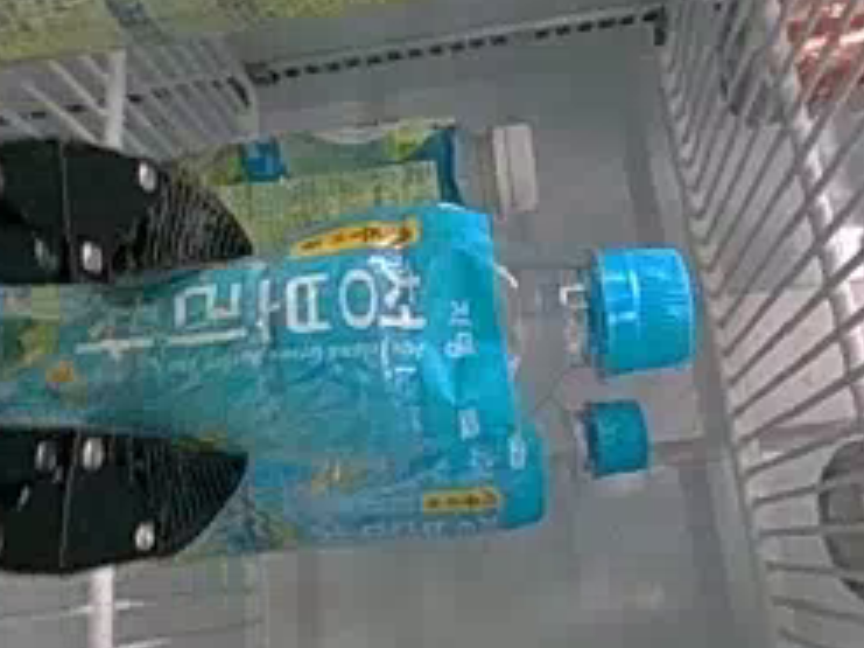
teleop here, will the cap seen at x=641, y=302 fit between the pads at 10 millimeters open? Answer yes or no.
no
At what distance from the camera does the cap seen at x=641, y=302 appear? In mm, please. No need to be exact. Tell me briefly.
From the viewpoint of this photo, the cap seen at x=641, y=302 is 165 millimeters away.
